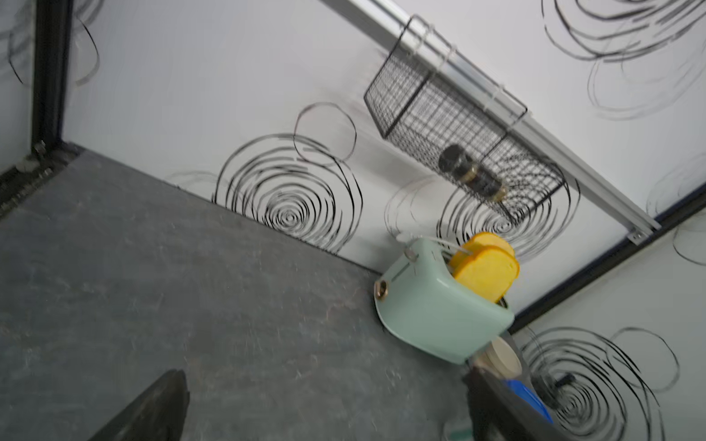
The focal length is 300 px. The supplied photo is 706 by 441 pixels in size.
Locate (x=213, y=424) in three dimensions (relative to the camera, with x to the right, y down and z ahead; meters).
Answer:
(-0.159, 0.214, 0.336)

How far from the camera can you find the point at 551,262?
0.857m

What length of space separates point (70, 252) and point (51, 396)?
164 mm

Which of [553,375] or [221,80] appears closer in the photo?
[221,80]

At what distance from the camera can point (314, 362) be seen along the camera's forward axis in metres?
0.471

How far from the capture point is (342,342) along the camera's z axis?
20.98 inches

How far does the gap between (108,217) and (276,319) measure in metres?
0.291

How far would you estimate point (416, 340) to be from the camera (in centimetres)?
60.8

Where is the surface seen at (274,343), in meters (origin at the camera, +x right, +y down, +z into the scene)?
(-0.120, 0.171, 0.449)

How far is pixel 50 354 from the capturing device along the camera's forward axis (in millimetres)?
283

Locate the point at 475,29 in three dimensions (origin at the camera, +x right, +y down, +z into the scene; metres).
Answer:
(0.190, -0.281, 0.484)

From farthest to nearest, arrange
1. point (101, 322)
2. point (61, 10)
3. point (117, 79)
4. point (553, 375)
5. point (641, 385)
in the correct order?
point (553, 375) → point (641, 385) → point (117, 79) → point (61, 10) → point (101, 322)

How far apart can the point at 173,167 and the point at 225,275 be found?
0.236 metres

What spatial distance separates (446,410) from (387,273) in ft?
0.807

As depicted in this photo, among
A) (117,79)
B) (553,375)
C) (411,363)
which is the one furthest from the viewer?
(553,375)

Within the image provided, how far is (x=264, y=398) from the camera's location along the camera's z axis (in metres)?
0.389

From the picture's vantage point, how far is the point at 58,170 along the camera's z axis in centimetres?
41.4

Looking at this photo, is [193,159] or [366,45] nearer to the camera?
[366,45]

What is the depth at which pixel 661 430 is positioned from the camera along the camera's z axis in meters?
0.691

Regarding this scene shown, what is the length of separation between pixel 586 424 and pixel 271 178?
0.903 meters

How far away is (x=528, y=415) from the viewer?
76mm

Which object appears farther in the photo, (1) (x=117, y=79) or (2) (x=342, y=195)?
(2) (x=342, y=195)

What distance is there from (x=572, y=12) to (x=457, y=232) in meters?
0.430
